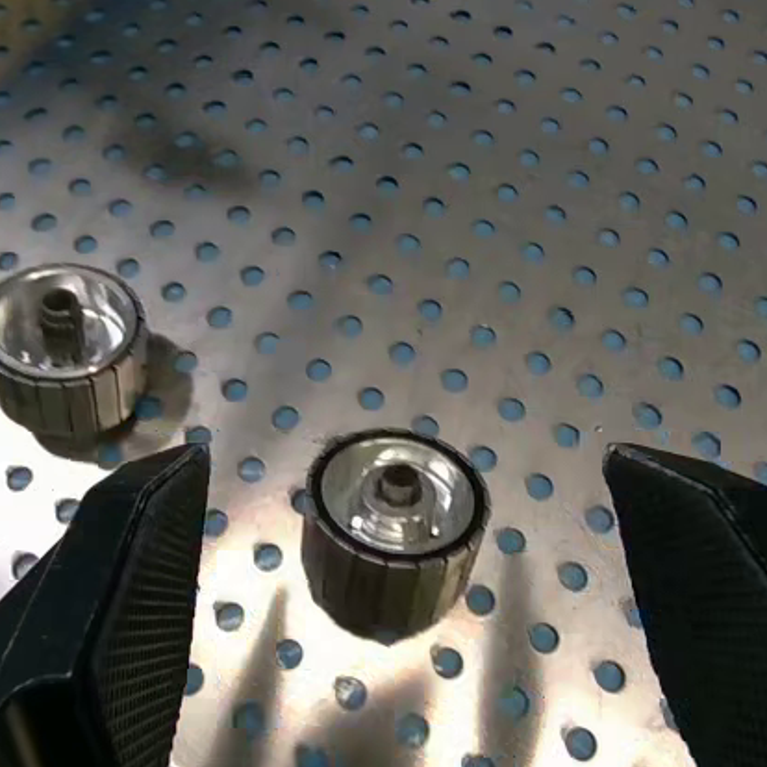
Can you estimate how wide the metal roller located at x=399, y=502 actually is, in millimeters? About 33 millimeters
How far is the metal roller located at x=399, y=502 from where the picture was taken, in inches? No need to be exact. About 6 inches
